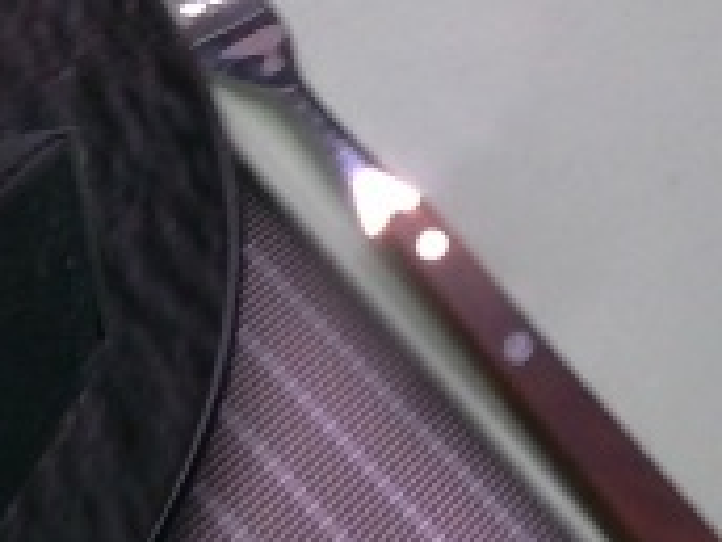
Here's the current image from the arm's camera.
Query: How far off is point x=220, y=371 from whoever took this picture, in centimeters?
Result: Its depth is about 16.0 centimeters.
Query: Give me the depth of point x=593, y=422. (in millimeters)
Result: Somewhere near 173 millimeters.
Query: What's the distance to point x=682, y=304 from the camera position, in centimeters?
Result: Close to 19.6 centimeters.
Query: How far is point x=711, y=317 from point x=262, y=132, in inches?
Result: Looks like 4.2 inches.
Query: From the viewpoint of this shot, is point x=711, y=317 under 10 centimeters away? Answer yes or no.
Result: No
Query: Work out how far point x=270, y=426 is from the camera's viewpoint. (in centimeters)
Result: It's 18.1 centimeters away.
